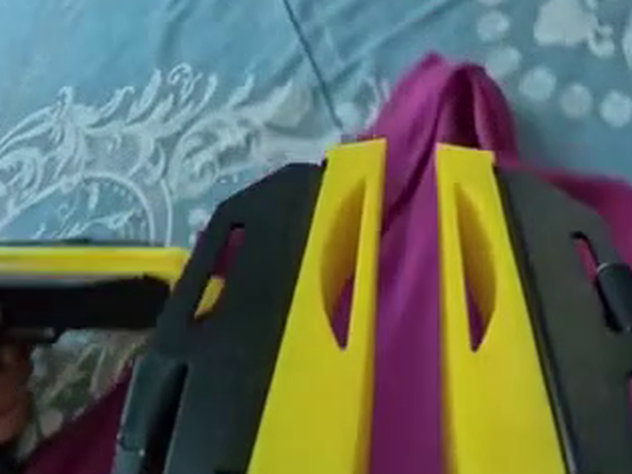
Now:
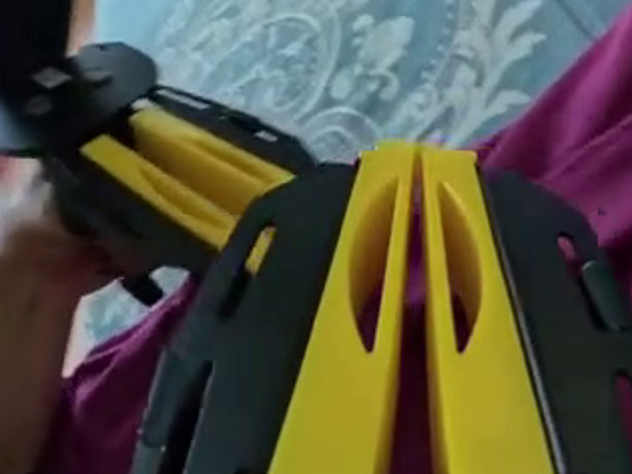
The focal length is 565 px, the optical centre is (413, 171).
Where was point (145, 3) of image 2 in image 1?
out of view
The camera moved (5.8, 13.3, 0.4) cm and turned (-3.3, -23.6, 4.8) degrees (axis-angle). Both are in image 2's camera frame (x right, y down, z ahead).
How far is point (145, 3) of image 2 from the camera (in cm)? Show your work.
Same point in image 1: out of view, so can't triangulate
Depth by eye ≈ 75.2 cm
